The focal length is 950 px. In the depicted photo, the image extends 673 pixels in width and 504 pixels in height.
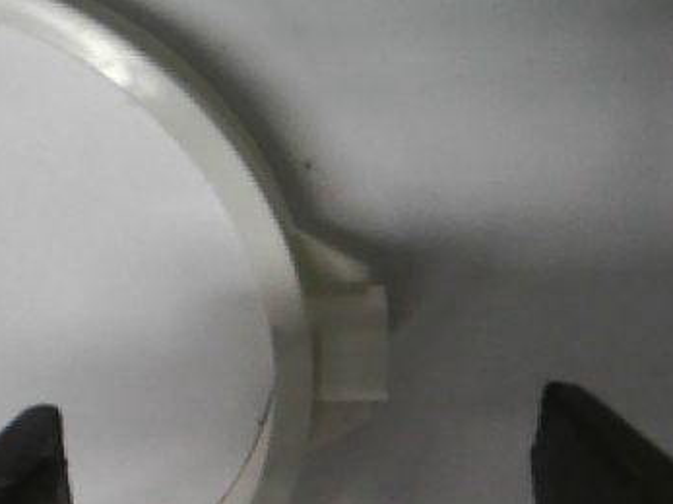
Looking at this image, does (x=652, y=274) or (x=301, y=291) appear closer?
(x=301, y=291)

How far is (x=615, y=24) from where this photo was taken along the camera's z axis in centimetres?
15.2

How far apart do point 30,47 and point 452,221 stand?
0.242ft

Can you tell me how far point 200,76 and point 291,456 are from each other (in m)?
0.06

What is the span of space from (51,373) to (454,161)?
0.08 metres

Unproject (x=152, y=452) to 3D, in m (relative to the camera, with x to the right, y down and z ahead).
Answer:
(-0.032, 0.035, 0.167)

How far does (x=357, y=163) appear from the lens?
15.6 centimetres

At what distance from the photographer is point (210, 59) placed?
0.492 ft

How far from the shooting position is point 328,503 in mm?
171

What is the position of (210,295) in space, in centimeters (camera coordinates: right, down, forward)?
(-2.1, 0.7, 16.0)

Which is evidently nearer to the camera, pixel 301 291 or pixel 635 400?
pixel 301 291

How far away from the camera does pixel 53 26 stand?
0.422 ft

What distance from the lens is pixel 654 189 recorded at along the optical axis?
6.25 inches

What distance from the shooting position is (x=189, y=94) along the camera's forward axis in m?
0.13

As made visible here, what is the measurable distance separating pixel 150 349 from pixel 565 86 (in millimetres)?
81

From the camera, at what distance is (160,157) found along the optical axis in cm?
15.4

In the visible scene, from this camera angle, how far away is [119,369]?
0.534 ft

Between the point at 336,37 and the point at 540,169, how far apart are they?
0.04 meters

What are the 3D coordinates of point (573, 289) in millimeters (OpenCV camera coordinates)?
(39, 6, 162)

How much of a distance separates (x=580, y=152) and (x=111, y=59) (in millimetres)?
76
